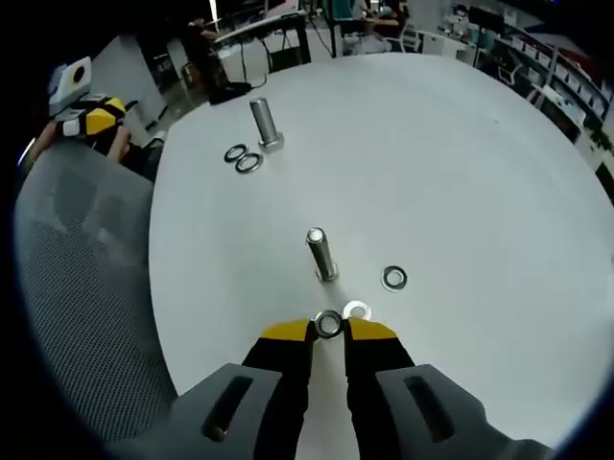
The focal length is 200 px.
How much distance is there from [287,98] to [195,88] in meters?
4.546

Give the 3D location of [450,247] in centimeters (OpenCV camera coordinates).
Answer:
(10.7, 1.6, 14.4)

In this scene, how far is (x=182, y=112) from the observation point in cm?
230.3

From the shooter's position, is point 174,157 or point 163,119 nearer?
point 174,157

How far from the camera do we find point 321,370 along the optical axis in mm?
113

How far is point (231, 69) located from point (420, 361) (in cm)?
216.7

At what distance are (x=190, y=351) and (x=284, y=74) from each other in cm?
57.8

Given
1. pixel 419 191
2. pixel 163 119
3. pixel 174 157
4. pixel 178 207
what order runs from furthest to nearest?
pixel 163 119
pixel 174 157
pixel 178 207
pixel 419 191

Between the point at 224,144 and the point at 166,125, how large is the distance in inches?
134.18

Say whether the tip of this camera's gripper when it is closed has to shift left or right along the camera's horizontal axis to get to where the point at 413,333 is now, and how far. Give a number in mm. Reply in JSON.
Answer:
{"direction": "right", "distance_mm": 52}

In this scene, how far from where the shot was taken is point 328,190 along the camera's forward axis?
186 mm

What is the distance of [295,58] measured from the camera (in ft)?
5.297

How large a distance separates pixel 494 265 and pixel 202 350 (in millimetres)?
260

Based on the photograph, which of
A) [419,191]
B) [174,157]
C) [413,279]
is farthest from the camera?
[174,157]

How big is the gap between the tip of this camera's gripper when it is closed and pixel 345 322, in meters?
0.020

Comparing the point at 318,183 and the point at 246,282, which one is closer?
the point at 246,282

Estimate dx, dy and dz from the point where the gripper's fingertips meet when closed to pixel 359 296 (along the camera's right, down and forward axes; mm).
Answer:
(15, -7, 9)

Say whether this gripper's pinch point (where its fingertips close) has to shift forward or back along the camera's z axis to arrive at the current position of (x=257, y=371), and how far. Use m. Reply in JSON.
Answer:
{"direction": "back", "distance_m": 0.073}

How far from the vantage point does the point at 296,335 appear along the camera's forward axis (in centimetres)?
8.7

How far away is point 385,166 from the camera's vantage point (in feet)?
0.639

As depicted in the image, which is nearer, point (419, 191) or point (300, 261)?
point (300, 261)

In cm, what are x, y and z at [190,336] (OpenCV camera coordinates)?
(-11.3, 9.3, 12.9)

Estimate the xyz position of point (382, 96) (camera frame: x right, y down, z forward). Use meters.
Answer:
(0.104, -0.226, 0.282)

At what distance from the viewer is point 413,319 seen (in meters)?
0.122

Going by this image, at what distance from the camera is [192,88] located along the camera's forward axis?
2.880m

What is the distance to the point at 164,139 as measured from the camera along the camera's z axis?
0.689 meters

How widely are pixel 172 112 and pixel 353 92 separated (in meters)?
4.028
